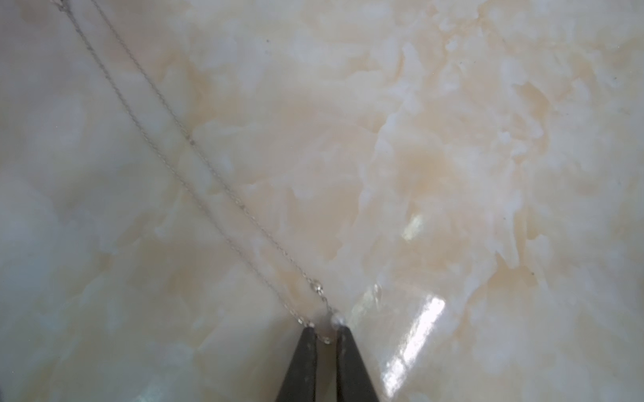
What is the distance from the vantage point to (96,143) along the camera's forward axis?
10.5 cm

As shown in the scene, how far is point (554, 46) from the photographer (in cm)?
14.4

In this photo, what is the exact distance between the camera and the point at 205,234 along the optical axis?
103 mm

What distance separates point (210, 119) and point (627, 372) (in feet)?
0.664

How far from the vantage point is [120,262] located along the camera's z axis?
3.87 inches

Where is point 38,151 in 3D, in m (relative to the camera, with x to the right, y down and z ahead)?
(-0.106, -0.018, 0.102)

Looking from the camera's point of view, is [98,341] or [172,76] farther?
[172,76]

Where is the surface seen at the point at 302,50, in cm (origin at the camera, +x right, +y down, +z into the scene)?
(-0.9, -6.7, 12.5)

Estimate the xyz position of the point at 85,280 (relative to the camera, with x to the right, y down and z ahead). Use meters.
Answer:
(-0.082, 0.026, 0.096)

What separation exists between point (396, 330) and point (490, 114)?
10.6cm

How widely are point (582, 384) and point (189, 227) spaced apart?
0.168 m

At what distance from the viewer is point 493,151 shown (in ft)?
0.412

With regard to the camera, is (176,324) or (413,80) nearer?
(176,324)

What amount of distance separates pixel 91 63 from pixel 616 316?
0.247 m

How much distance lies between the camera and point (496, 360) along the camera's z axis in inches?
4.17

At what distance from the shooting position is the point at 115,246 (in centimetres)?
9.9

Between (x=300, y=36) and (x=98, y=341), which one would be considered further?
(x=300, y=36)

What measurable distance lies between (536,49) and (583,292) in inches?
4.70

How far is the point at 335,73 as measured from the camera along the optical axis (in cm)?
12.5

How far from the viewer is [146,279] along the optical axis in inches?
3.86

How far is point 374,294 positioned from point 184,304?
0.071 metres
